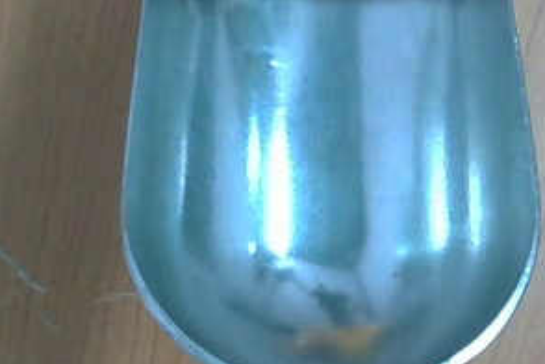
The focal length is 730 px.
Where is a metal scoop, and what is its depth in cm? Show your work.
Pixel: (330, 188)
Edges: (128, 260), (532, 260)
Size in the image = 532 − 128 = 404 px
Physical size ≈ 5.5 cm
Depth = focal length × physical size ÷ size in the image = 730 × 5.5 ÷ 404 = 9.9 cm
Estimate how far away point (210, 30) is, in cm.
11.2
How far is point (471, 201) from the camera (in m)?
0.103
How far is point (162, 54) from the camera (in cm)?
11.1
